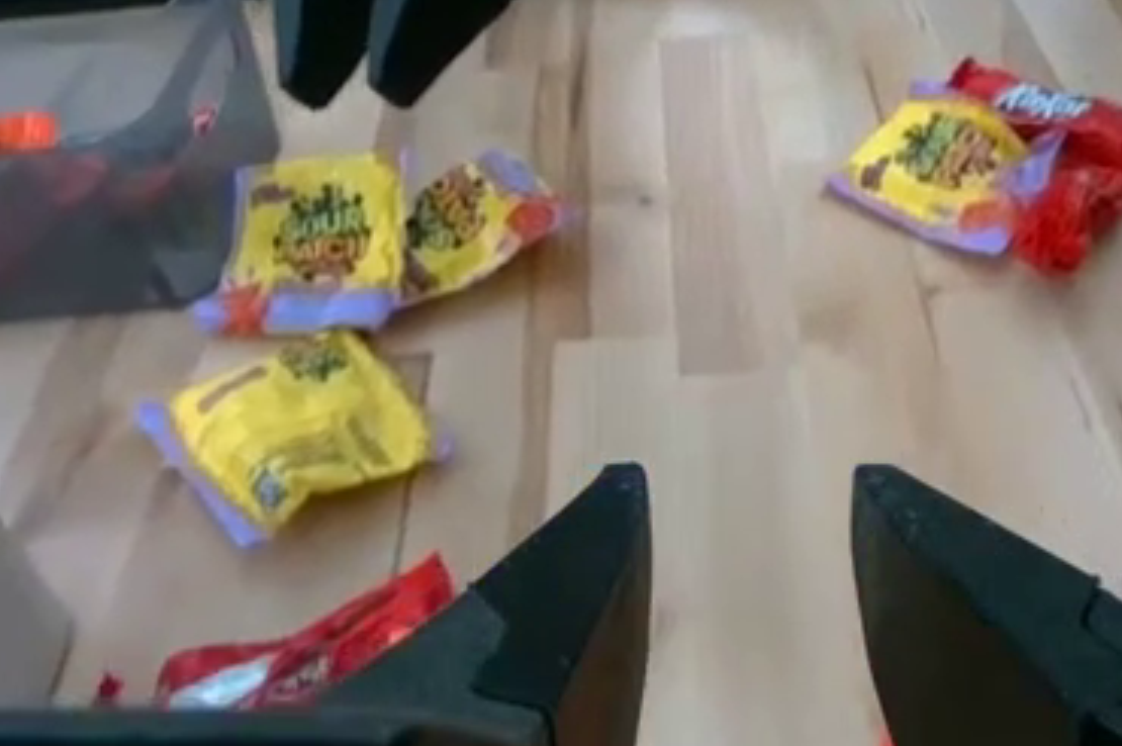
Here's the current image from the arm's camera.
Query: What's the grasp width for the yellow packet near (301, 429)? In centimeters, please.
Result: 7.1cm
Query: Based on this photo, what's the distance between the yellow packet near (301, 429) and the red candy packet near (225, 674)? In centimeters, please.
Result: 8.0cm
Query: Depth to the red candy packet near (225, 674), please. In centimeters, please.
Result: 25.5cm
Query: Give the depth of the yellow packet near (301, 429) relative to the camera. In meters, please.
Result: 0.309m
